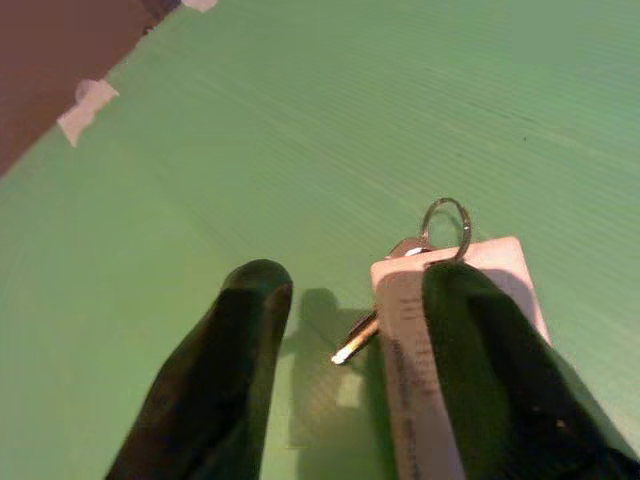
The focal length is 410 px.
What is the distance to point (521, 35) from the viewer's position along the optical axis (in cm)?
15.8

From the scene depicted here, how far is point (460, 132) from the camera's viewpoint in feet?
0.494

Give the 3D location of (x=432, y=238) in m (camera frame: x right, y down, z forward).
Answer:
(0.037, 0.000, 0.139)

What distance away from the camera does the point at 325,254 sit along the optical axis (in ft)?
0.486

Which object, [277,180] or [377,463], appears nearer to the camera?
[377,463]

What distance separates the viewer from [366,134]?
0.536ft

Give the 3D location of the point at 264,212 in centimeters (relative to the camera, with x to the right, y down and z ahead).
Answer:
(-2.4, -1.1, 16.3)

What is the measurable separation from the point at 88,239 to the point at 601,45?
8.86 inches

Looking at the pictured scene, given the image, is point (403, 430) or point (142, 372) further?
point (142, 372)

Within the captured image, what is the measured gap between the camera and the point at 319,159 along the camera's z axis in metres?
0.165

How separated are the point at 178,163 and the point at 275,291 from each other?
0.424ft

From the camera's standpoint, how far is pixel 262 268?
0.094 meters

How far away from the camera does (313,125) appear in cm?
17.4

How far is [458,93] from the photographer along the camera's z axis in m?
0.158

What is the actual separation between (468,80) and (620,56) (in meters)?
0.050

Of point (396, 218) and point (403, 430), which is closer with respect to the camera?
point (403, 430)

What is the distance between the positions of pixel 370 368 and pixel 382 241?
43mm

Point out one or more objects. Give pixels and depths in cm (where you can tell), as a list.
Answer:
- ring (446, 219)
- white tag (405, 325): 11.9 cm
